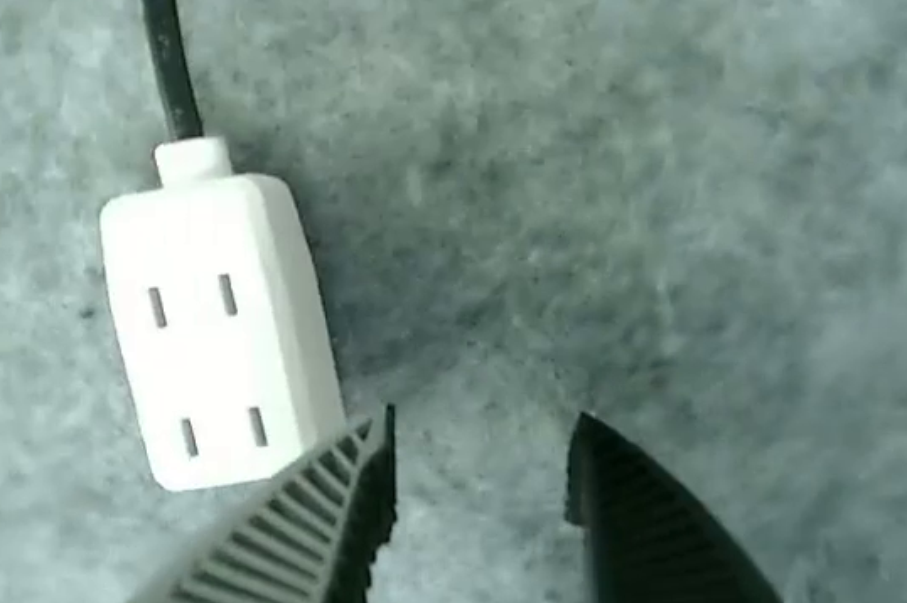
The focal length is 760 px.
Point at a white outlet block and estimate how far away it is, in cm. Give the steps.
Location: (220, 330)
Edge pixels: (116, 334), (318, 288)
Span in the image = √((318 − 116)² + (334 − 288)²) = 207 px
Actual span ≈ 3.3 cm
Depth = focal length × actual span / span in the image = 760 × 3.3 / 207 = 12.1 cm
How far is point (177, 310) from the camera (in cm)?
12.2
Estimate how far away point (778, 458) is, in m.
0.131
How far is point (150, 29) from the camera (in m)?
0.136
